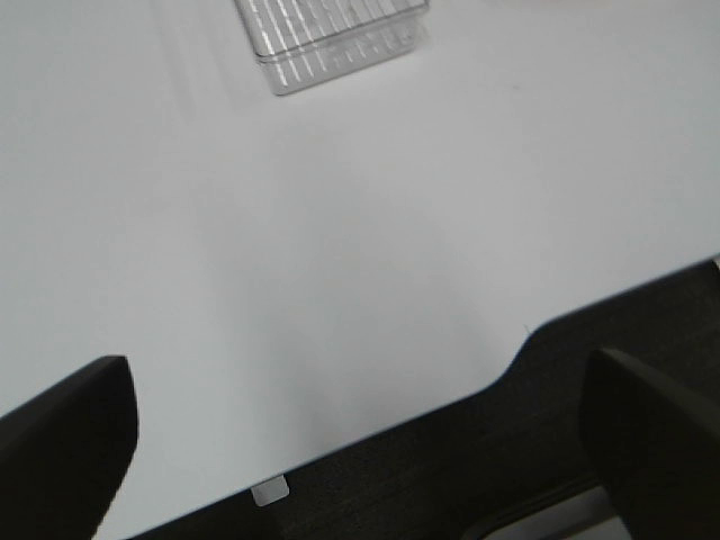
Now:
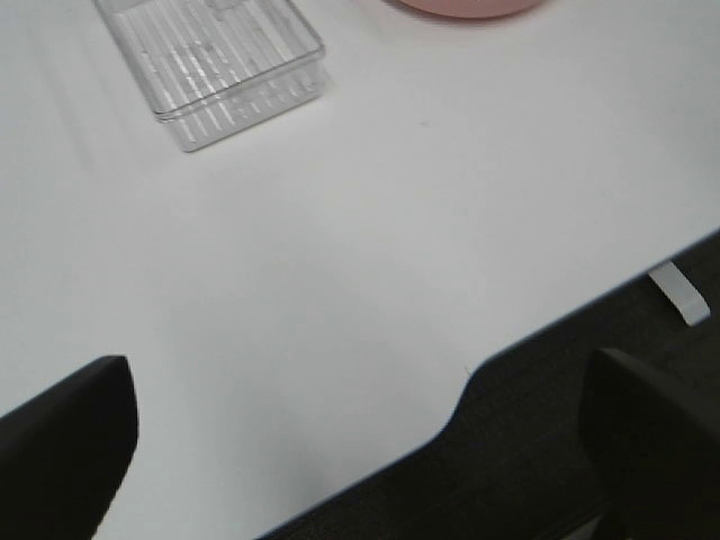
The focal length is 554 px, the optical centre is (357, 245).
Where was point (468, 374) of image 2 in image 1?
[528, 331]
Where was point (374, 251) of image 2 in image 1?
[451, 210]
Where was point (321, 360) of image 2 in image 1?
[393, 306]
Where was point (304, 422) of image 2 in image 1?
[374, 359]
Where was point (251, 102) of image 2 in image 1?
[346, 52]
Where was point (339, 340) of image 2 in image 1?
[411, 290]
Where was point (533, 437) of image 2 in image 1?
[566, 397]
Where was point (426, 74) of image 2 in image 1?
[521, 35]
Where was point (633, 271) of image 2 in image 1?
[707, 256]
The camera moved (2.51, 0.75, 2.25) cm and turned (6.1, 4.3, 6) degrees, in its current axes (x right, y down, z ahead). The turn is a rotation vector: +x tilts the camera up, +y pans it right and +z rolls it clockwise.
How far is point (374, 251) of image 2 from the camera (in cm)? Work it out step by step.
Match in image 1: (451, 210)
Lens distortion: small
With the camera's turn undone = (451, 210) rotated by (-6.1, -4.3, -6) degrees = (408, 262)
Parallax in x = 408 - 374 = 34 px
Pixels from centre = 408 - 357 = 51 px
Depth = (focal length · move right - pixels from centre · move ahead) / parallax = (554 · 2.51 - 51 · 2.25) / 34 = (1390.54 - 114.75) / 34 = 1275.79 / 34 = 37.5 cm
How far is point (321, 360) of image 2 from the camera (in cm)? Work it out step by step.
Match in image 1: (393, 306)
Lens distortion: small
With the camera's turn undone = (393, 306) rotated by (-6.1, -4.3, -6) degrees = (361, 364)
Parallax in x = 361 - 321 = 40 px
Pixels from centre = 361 - 357 = 4 px
Depth = (focal length · move right - pixels from centre · move ahead) / parallax = (554 · 2.51 - 4 · 2.25) / 40 = (1390.54 - 9) / 40 = 1381.54 / 40 = 34.5 cm
